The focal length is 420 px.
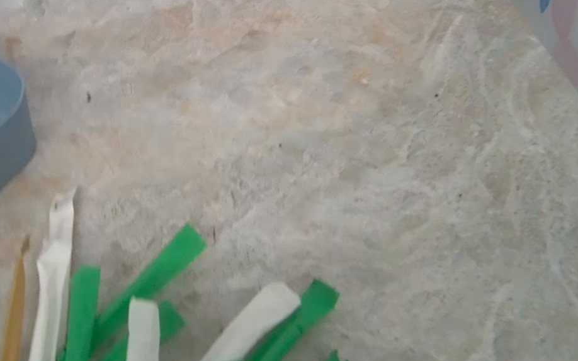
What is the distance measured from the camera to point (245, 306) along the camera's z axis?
19.3 centimetres

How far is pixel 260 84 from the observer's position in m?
0.276

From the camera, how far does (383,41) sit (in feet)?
1.046

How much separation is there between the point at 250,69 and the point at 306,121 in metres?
0.054

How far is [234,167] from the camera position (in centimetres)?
23.7

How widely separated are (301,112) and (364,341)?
130mm

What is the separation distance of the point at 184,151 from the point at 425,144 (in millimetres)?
140

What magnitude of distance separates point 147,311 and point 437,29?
28.1 centimetres

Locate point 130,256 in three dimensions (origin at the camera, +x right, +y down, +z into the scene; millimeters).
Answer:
(-78, 35, 198)

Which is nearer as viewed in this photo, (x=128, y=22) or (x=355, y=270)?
(x=355, y=270)

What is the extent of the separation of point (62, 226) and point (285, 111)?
0.145 m

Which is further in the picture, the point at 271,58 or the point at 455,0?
the point at 455,0

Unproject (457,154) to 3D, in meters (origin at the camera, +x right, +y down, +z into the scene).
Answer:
(0.092, -0.014, 0.267)

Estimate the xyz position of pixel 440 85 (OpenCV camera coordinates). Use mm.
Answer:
(93, -57, 299)

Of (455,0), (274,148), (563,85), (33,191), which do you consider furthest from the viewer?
(455,0)

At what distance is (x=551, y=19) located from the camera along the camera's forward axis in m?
0.388

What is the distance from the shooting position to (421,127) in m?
0.275

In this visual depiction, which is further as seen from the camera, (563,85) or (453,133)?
(563,85)

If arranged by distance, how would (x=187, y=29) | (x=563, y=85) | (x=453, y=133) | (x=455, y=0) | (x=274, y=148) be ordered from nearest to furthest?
(x=274, y=148) < (x=453, y=133) < (x=187, y=29) < (x=563, y=85) < (x=455, y=0)

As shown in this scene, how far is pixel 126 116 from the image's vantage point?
0.246 meters

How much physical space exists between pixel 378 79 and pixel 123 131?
168mm

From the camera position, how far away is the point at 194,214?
21.6 centimetres

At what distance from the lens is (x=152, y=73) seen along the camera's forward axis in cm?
26.8
